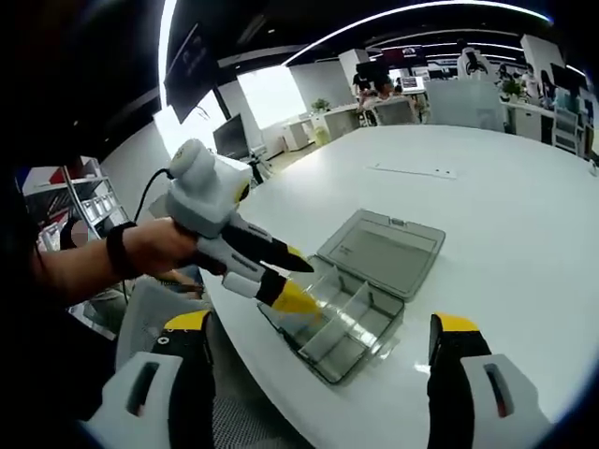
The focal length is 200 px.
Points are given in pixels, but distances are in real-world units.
d(pixel (408, 182), pixel (396, 287)): 0.34 m.
depth to pixel (447, 195): 0.36 m.
depth to pixel (406, 270): 0.23 m.
pixel (284, 84) distance from pixel (406, 270): 5.56 m.
deeper object, pixel (396, 287) vs pixel (408, 182): Pixel (408, 182).
farther target (pixel (284, 84), pixel (417, 336)): Pixel (284, 84).
pixel (258, 193) range from camera: 0.78 m.
Euclidean pixel (417, 336)–pixel (447, 195): 0.31 m.
